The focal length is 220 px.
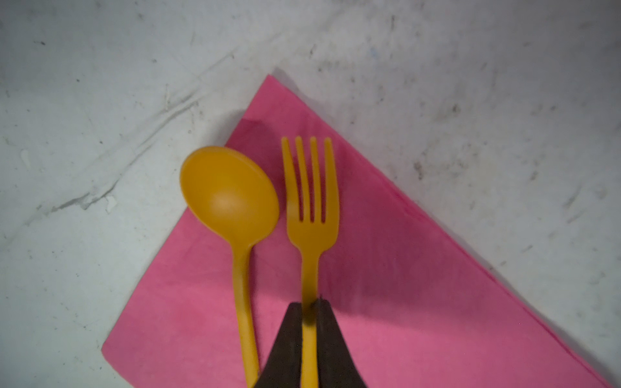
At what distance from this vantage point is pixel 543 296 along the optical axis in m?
0.087

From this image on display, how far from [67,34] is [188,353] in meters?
0.165

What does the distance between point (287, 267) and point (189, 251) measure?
51 mm

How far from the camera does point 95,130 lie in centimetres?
10.8

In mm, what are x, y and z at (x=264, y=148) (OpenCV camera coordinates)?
(-17, -15, 91)

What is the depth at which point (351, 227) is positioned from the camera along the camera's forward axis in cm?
9.2

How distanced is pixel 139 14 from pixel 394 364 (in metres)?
0.185

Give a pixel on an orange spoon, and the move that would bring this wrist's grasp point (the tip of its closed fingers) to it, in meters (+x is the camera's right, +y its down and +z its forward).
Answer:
[231,195], offset (-0.028, -0.048, -0.010)

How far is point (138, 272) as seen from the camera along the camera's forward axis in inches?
4.93

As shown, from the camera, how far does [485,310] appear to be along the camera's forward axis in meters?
0.090

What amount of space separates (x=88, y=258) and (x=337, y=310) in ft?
0.487

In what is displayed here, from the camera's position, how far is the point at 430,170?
0.084 m

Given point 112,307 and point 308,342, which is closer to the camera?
point 308,342

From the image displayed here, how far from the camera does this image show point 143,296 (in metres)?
0.125

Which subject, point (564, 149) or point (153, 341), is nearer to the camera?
point (564, 149)

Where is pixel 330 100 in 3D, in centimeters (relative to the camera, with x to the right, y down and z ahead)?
(0.9, -3.2, 8.5)

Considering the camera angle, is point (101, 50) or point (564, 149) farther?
point (101, 50)

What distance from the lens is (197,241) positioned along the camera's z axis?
0.109 metres
